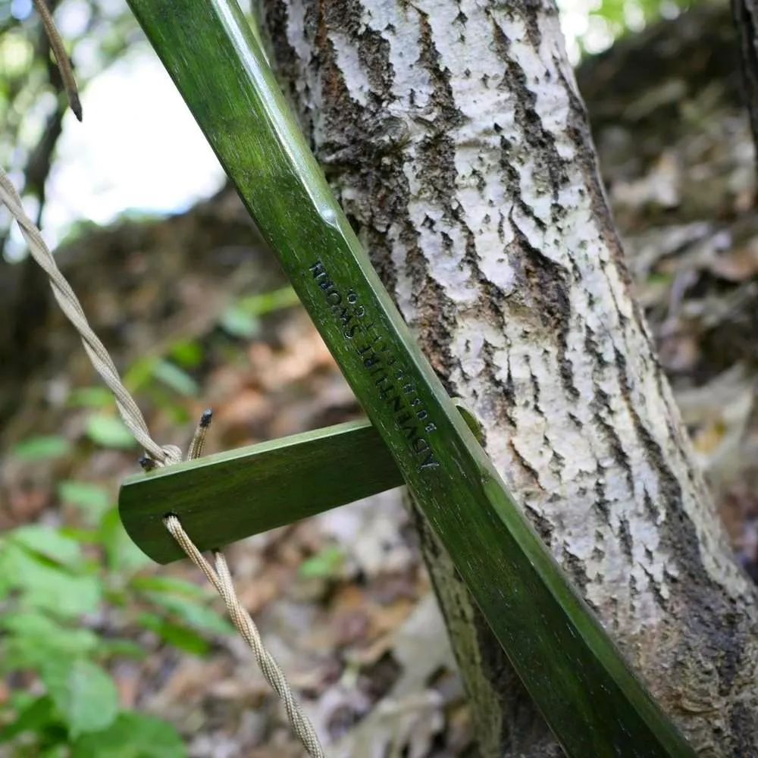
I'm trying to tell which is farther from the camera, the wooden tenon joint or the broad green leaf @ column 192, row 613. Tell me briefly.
The broad green leaf is farther.
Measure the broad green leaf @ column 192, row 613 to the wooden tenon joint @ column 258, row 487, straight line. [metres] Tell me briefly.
Close to 0.23m.
